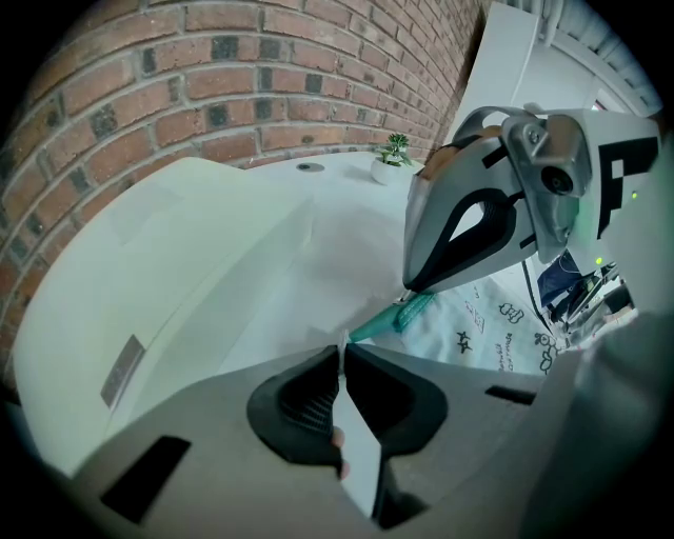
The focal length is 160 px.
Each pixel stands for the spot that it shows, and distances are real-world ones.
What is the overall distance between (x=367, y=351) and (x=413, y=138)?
0.93 metres

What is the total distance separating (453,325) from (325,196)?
23.1 cm

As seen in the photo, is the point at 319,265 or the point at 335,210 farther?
the point at 335,210

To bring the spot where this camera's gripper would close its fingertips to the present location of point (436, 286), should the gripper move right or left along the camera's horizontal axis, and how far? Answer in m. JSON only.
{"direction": "right", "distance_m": 0.068}

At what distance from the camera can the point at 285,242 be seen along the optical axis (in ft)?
0.39

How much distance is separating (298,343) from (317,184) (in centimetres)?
24.8

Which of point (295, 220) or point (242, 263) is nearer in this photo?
point (242, 263)

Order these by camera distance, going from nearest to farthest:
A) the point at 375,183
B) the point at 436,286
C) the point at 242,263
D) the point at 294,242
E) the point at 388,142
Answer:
the point at 242,263, the point at 436,286, the point at 294,242, the point at 375,183, the point at 388,142

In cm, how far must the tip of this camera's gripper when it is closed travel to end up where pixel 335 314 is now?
2.5

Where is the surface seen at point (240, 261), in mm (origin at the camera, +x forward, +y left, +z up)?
(80, 54, 4)

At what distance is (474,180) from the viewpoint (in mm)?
64

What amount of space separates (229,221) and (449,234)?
0.458 ft

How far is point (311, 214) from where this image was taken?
0.463 ft

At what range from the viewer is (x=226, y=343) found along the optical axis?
3.47 inches

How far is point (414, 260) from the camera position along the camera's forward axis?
10.5 centimetres

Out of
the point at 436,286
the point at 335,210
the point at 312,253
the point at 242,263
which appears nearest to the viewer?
the point at 242,263

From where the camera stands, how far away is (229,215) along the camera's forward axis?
0.09 metres

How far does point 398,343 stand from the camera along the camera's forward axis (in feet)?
0.37

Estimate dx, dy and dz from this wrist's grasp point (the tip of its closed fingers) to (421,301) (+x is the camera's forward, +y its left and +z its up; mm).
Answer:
(8, -58, 27)

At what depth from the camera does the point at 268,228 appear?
0.09 m

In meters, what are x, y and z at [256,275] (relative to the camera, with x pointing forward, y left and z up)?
(0.098, 0.055, -0.005)

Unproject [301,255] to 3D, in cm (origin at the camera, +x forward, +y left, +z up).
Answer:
(15.6, 3.7, 1.3)

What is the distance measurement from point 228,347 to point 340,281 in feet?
0.34

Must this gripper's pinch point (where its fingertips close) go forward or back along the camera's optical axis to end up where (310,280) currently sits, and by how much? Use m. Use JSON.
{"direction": "forward", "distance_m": 0.030}

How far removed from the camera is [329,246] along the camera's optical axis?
0.17 m

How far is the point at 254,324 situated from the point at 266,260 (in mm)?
51

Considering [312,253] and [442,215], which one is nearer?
[442,215]
